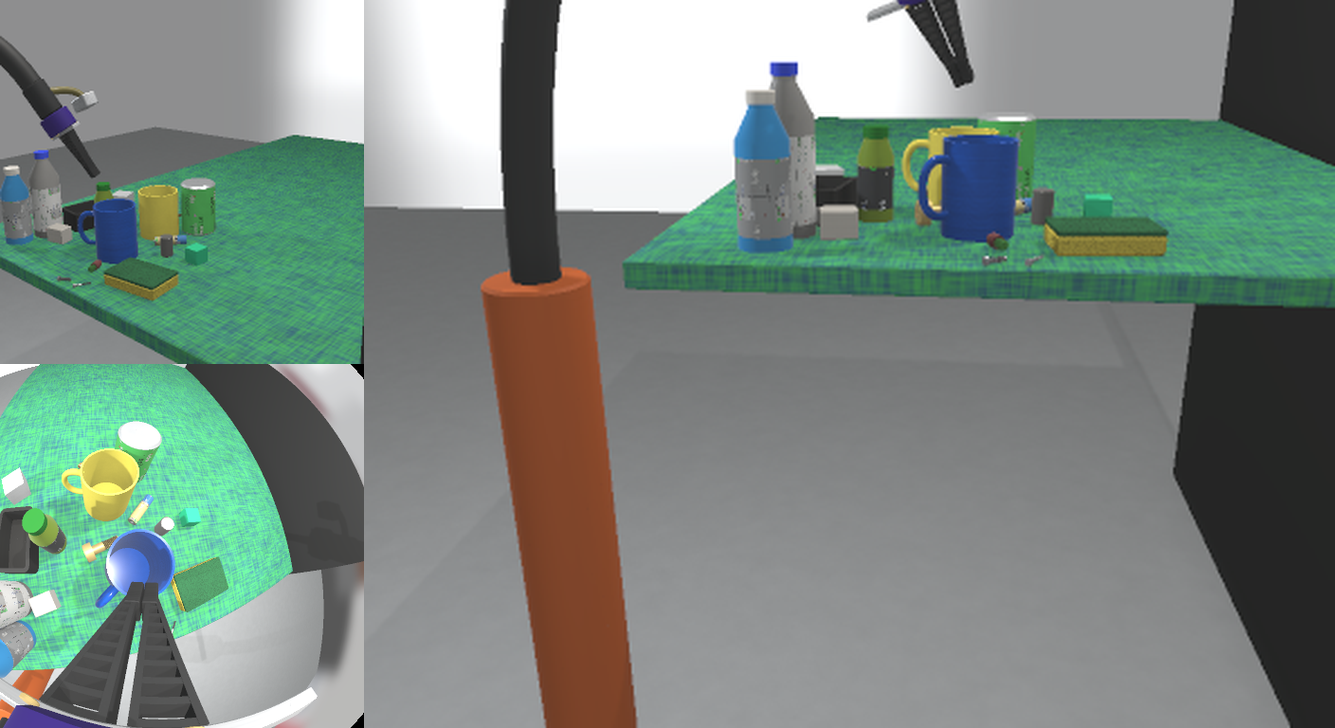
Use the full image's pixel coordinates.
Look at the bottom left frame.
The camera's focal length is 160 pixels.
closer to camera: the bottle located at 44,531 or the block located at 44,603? bottle
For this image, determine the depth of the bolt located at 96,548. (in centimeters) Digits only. 23.3
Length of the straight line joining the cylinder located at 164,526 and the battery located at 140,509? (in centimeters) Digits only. 5.6
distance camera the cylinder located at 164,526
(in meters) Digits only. 0.277
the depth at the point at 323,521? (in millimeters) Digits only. 406
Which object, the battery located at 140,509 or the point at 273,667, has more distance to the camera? point at 273,667
